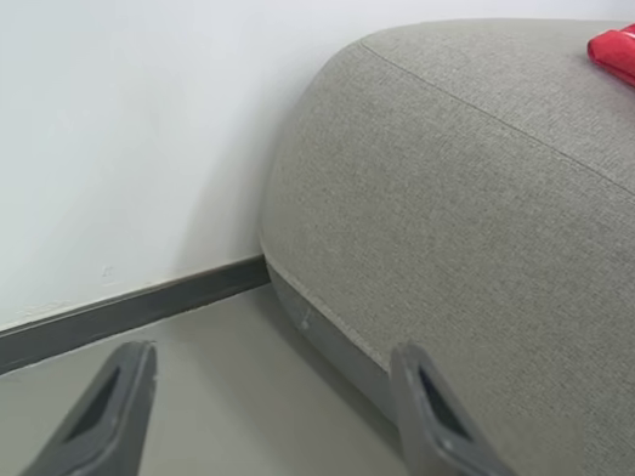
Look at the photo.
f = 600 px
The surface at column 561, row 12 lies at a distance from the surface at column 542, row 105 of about 0.502 m.
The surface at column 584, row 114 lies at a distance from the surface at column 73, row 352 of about 0.487 m.
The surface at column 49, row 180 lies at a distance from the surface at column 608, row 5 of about 0.839 m.
